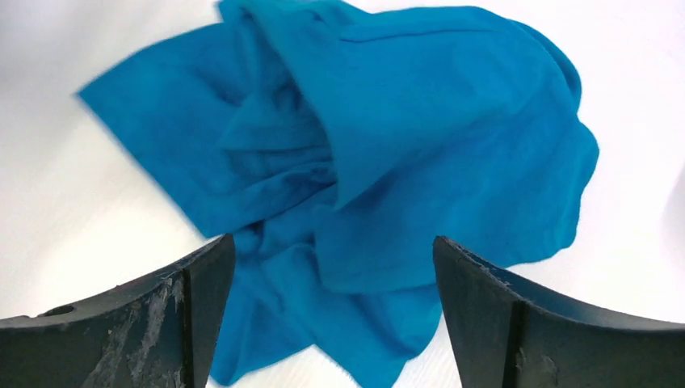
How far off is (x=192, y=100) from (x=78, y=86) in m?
0.071

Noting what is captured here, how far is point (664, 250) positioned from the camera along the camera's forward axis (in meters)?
0.274

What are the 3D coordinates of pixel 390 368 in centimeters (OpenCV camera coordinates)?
(3.0, 11.0, 22.2)

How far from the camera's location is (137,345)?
0.076m

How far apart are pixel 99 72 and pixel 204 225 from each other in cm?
12.1

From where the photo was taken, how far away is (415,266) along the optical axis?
20.4cm

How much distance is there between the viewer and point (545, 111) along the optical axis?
214 millimetres

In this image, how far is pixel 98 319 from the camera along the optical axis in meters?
0.066

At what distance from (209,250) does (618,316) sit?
0.378ft

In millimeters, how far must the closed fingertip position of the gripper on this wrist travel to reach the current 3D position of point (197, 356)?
65

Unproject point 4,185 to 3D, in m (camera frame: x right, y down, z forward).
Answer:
(-0.208, -0.007, 0.212)

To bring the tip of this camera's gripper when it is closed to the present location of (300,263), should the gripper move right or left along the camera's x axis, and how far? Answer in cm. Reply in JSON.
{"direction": "left", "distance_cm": 2.2}

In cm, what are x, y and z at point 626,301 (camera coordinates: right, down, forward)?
(21.8, 8.1, 26.6)

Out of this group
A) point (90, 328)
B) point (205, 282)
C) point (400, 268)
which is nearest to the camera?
point (90, 328)

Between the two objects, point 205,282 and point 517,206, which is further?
point 517,206

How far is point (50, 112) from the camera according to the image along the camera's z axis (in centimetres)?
21.8

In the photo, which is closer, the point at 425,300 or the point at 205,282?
the point at 205,282

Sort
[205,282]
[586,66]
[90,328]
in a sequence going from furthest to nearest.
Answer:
[586,66] > [205,282] > [90,328]

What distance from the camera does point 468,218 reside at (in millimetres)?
208

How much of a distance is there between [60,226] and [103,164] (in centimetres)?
4.6

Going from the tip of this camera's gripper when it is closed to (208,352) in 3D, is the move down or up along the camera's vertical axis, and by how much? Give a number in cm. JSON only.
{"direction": "down", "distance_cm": 3.3}

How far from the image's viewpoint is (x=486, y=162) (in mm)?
211

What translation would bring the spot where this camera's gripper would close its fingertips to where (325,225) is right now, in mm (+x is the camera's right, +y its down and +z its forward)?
(-7, -3, 67)

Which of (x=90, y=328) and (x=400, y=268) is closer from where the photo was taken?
(x=90, y=328)

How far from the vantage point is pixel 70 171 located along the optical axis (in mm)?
218

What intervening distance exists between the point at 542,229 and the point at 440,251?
0.109 metres

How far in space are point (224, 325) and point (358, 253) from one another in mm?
98
